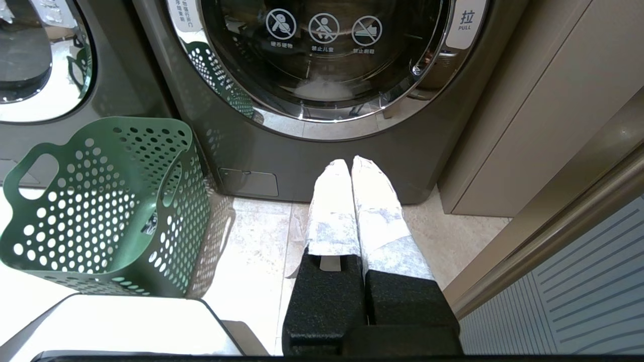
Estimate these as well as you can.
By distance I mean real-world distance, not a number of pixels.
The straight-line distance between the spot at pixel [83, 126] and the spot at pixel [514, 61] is 95 centimeters.
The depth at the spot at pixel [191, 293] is 83 centimeters.
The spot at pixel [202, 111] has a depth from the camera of 74 centimeters.
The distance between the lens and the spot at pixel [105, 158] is 82 centimeters.
